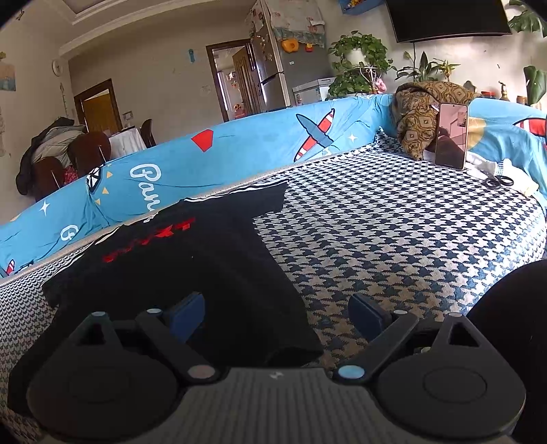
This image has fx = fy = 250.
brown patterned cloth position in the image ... (422,118)
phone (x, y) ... (452,140)
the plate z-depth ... Plate not found.
